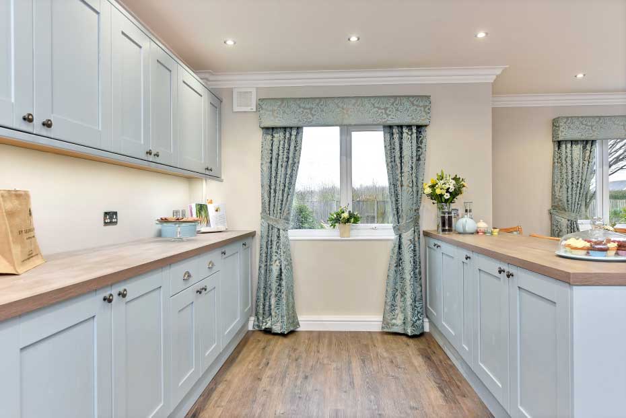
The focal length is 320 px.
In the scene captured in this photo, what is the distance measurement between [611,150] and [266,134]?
418cm

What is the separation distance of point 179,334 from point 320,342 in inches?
59.4

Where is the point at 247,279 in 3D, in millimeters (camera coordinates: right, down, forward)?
(-631, 673, 3123)

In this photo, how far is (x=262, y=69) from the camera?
10.4 feet

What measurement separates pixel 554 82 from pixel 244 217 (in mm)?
3601

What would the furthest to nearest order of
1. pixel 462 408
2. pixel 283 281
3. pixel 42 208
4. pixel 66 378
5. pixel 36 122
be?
pixel 283 281 > pixel 462 408 > pixel 42 208 > pixel 36 122 > pixel 66 378

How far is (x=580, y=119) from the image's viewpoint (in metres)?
3.81

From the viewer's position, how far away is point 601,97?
3.84 meters

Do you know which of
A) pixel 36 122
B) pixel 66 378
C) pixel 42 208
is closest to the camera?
pixel 66 378

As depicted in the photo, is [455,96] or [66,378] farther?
[455,96]

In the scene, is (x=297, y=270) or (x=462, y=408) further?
(x=297, y=270)

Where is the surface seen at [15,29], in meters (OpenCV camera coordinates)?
(-1.06, -0.64, 1.16)

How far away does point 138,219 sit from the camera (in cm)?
240

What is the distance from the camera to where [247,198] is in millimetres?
3334

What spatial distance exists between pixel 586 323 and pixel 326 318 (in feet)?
7.72

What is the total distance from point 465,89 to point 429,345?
2.47 meters

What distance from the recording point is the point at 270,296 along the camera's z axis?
3.20 m

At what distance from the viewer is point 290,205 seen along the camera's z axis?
3.24 meters

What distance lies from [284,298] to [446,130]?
2299 mm

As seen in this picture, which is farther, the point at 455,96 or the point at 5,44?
the point at 455,96

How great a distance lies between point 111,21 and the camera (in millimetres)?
1662

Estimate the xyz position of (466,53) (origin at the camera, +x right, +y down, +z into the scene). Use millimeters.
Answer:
(1354, -1369, 2857)

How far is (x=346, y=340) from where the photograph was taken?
300 cm
